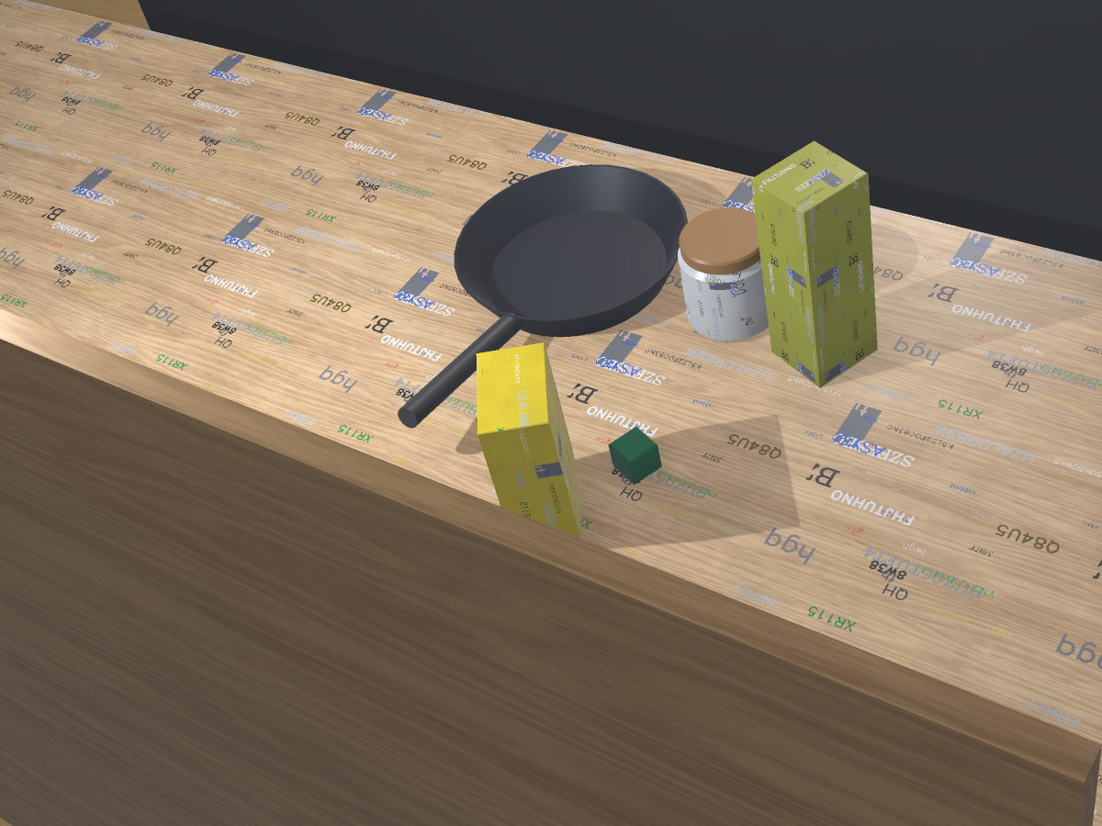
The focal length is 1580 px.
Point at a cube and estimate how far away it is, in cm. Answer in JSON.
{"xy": [635, 455], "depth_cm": 138.6}
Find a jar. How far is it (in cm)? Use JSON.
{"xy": [723, 274], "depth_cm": 144.7}
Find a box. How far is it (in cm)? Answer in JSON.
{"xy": [816, 262], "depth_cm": 134.1}
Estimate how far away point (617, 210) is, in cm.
166.7
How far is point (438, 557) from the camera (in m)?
0.832
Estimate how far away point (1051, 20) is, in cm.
162.9
